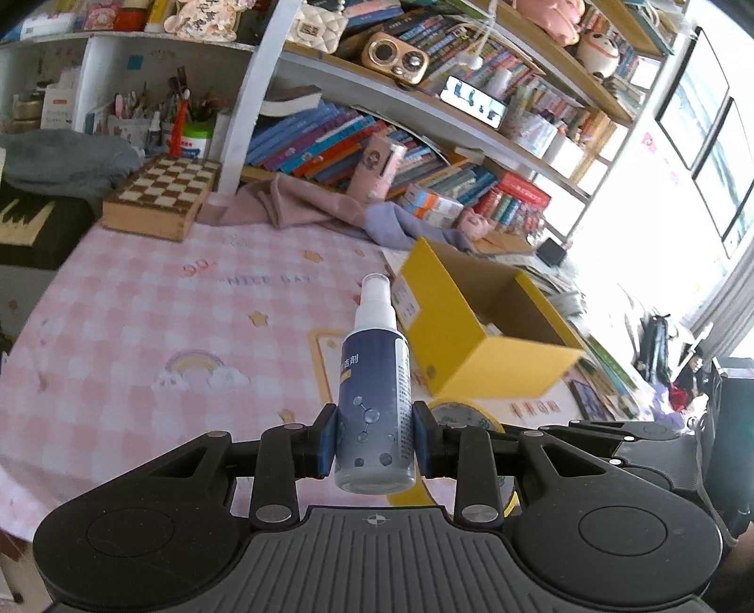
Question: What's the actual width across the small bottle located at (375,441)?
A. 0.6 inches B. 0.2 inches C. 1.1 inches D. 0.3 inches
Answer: C. 1.1 inches

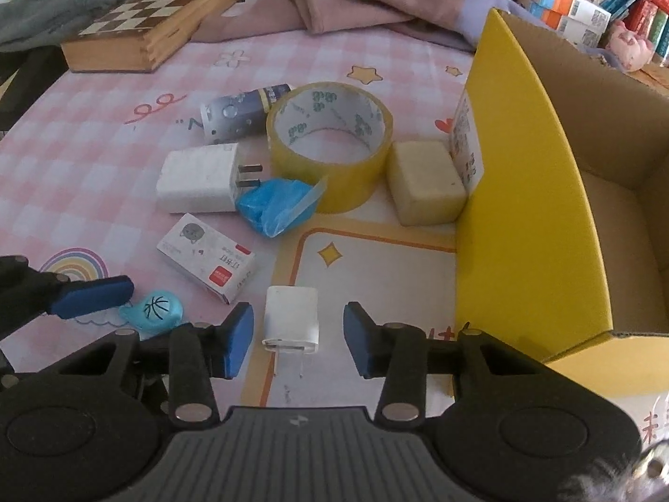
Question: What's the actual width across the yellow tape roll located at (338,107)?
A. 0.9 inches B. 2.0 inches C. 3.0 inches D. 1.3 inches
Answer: C. 3.0 inches

